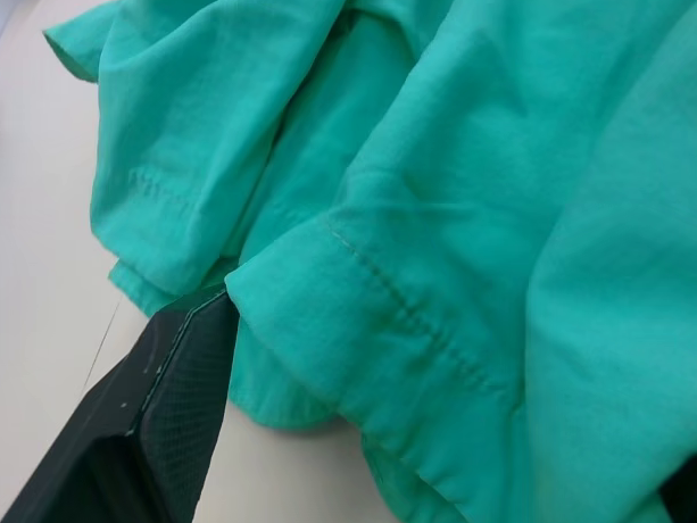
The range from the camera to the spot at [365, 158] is 9.1 cm.
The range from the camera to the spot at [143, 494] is 6.1 cm.
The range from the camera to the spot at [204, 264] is 12.8 cm.
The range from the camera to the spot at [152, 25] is 14.1 cm.
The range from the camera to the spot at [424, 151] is 9.1 cm.
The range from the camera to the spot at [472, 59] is 9.4 cm.
